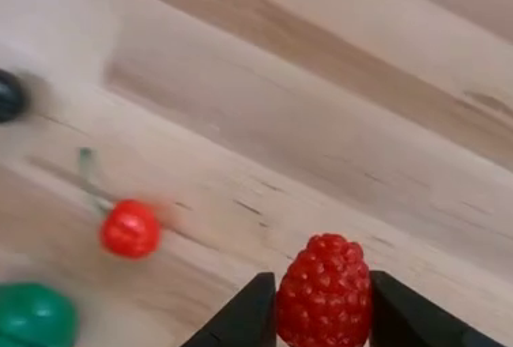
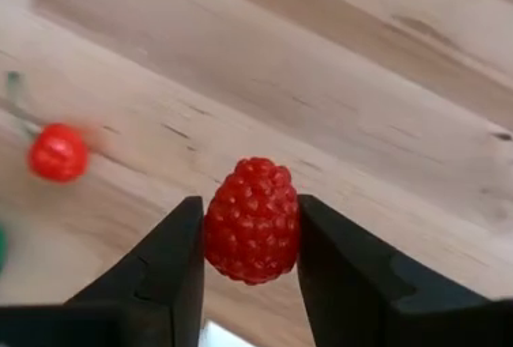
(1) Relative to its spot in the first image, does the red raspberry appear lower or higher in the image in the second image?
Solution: higher
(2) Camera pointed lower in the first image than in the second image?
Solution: no
